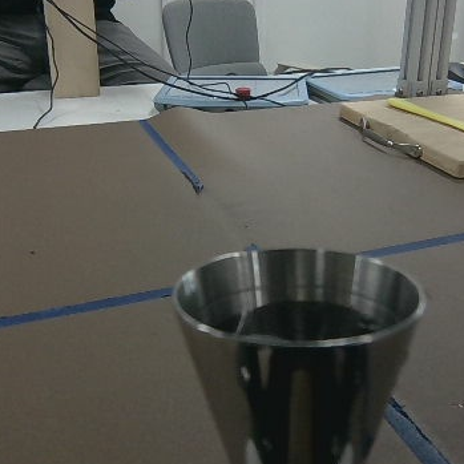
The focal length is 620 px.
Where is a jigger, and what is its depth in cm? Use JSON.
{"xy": [289, 348], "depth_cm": 10.0}
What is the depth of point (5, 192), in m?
0.533
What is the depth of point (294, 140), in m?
0.682
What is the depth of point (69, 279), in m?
0.394
